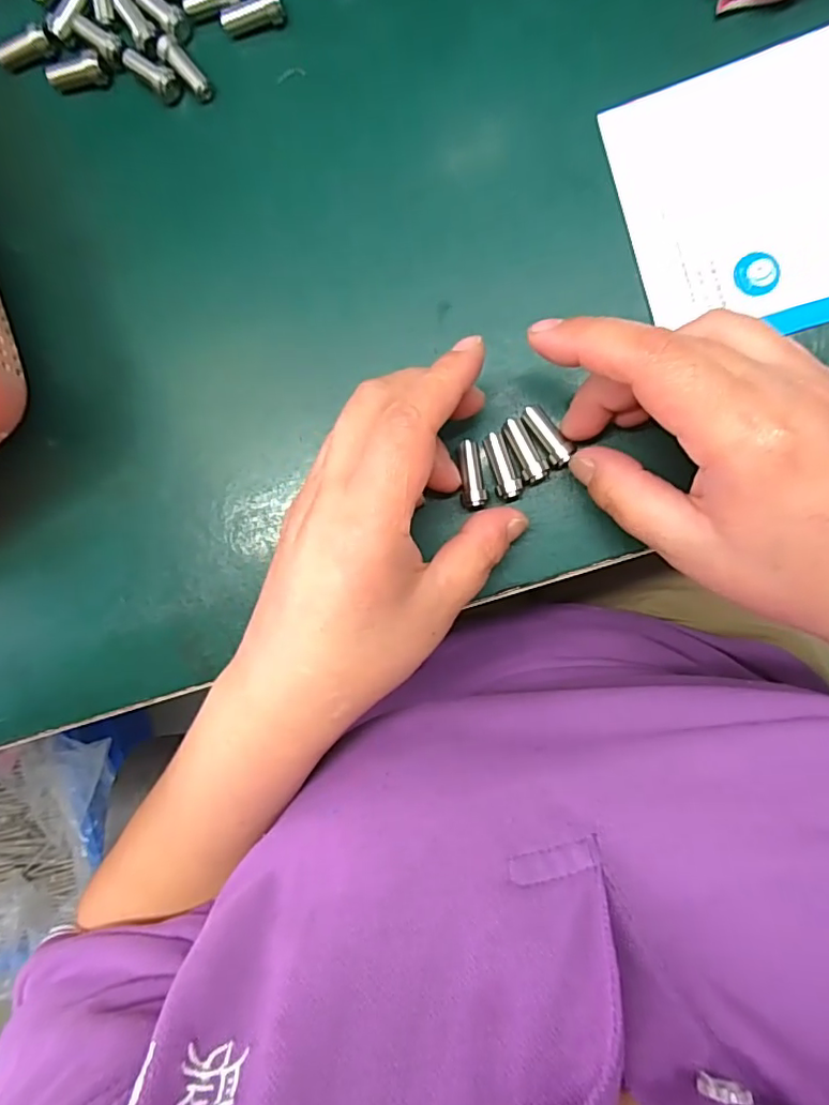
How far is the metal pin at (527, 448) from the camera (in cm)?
24.1
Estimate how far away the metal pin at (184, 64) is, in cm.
25.4
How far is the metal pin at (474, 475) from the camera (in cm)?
24.2
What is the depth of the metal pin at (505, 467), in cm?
24.0
